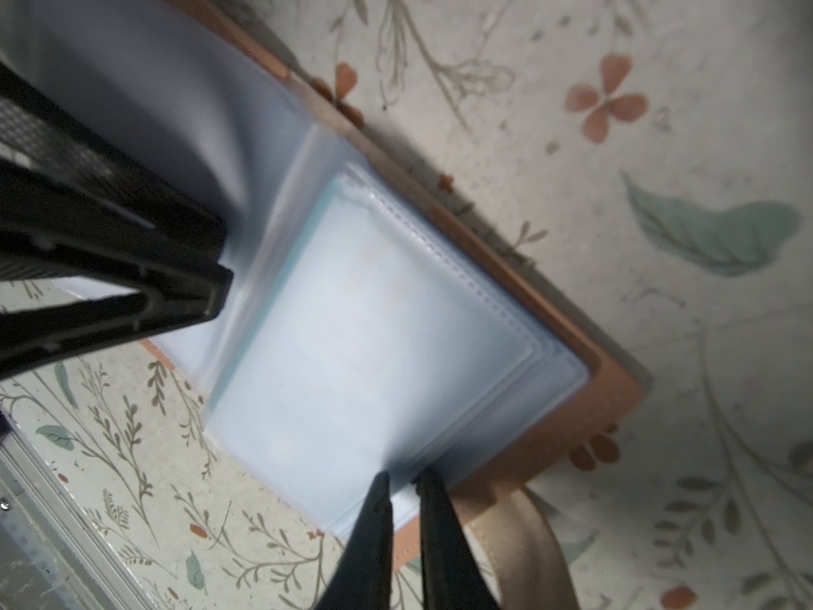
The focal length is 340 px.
how should the end effector move to reach the beige strap, relative to itself
a) right 2.7 cm, down 0.5 cm, back 0.6 cm
b) left 2.7 cm, down 0.5 cm, back 0.6 cm
a)
